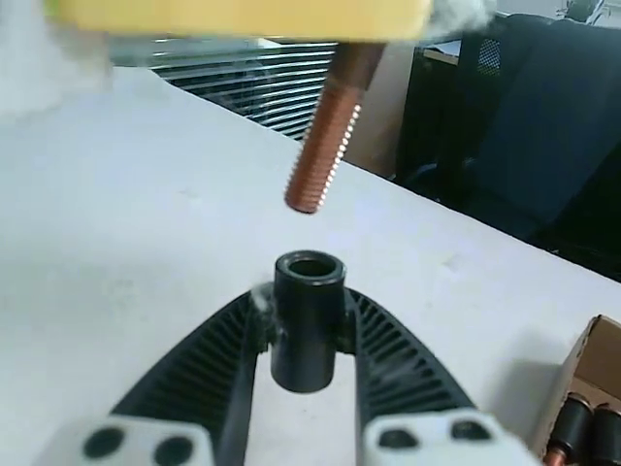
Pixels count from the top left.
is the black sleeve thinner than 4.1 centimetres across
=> yes
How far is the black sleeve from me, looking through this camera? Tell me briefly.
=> Somewhere near 12.0 centimetres.
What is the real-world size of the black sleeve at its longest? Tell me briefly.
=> Estimated 4.1 centimetres.
